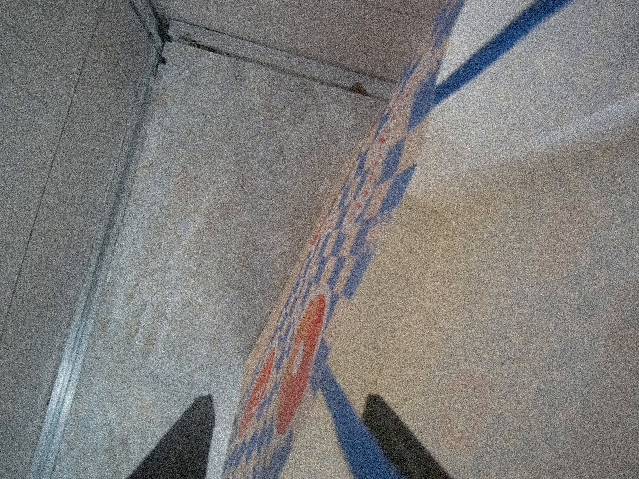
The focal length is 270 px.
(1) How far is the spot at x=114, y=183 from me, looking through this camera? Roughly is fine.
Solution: 33 cm.
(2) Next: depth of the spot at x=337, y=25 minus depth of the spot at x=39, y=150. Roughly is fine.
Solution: 9 cm.
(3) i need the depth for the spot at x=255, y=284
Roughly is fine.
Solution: 33 cm.
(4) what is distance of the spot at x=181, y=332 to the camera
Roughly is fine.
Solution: 31 cm.
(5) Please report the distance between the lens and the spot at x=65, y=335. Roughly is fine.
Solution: 32 cm.
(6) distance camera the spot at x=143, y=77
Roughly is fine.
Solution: 34 cm.
